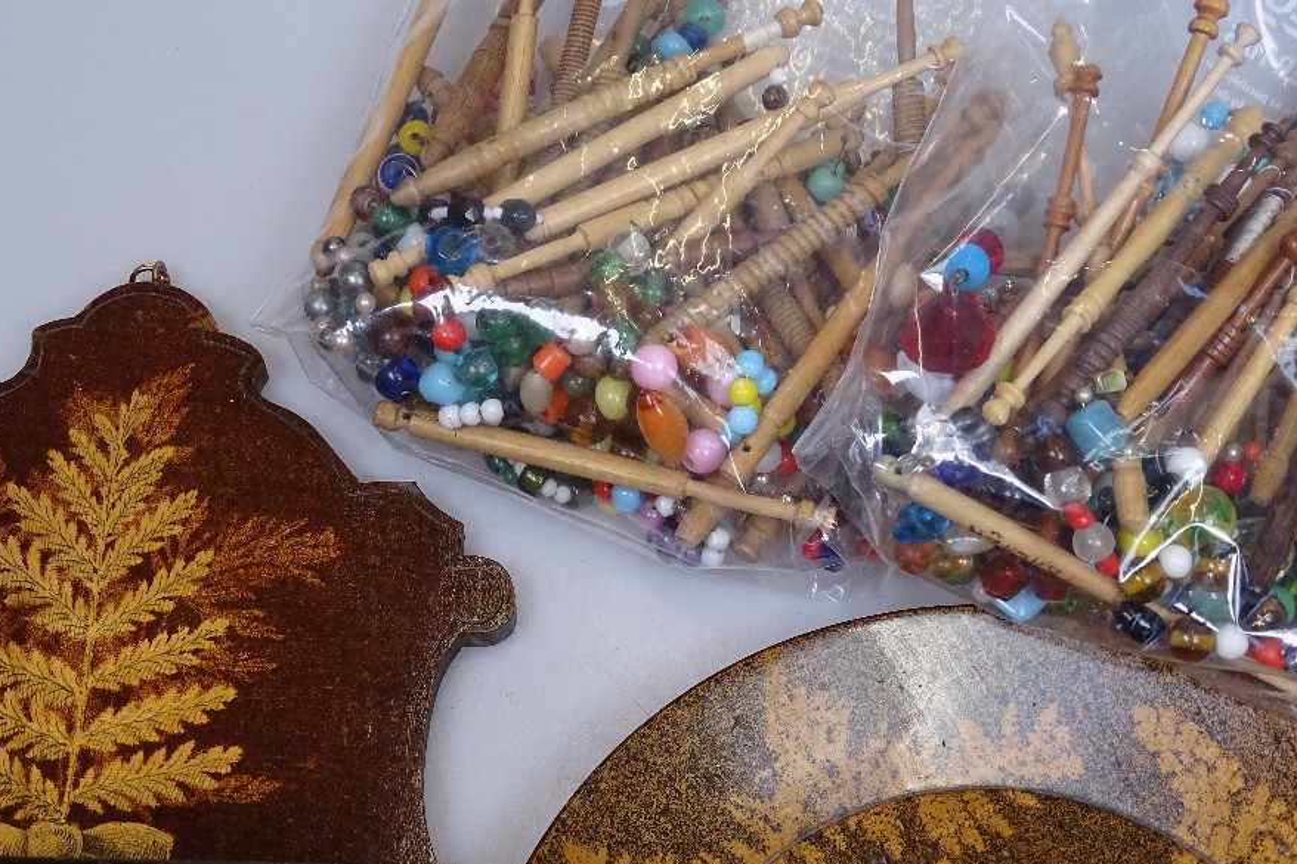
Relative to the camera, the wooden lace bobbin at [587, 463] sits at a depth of 45.7 centimeters.
